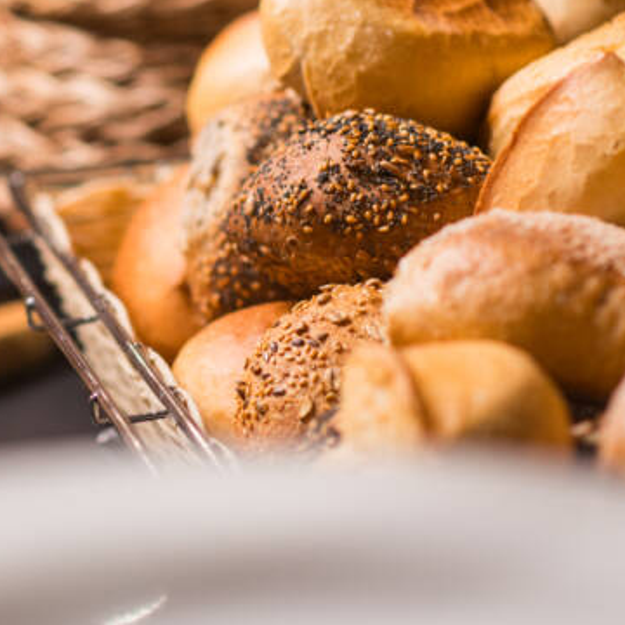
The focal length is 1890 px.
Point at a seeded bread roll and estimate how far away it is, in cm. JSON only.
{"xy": [334, 209], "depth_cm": 56.6}
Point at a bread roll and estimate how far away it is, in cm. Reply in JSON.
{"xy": [400, 26], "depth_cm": 59.5}
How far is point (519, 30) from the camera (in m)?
0.607
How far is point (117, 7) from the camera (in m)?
0.912
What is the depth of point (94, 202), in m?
0.731
